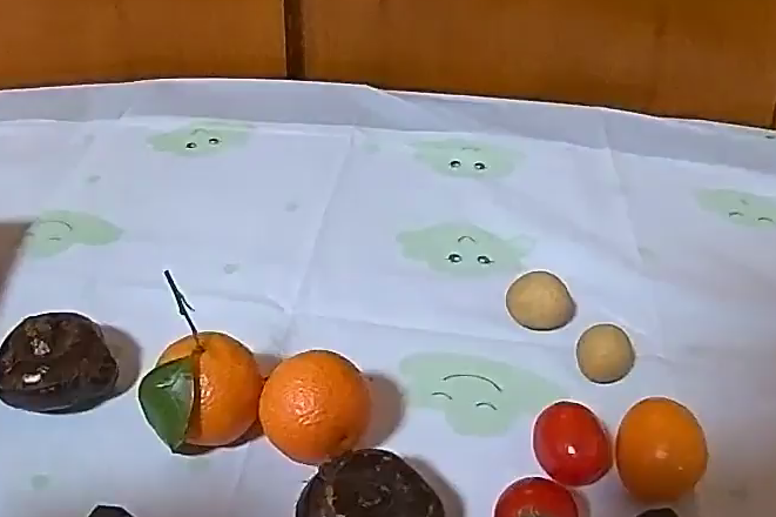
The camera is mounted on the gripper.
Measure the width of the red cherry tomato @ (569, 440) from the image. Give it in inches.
1.0 inches
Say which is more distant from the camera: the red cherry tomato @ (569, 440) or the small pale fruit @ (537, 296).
the small pale fruit
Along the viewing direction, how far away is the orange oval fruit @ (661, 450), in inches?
9.2 inches
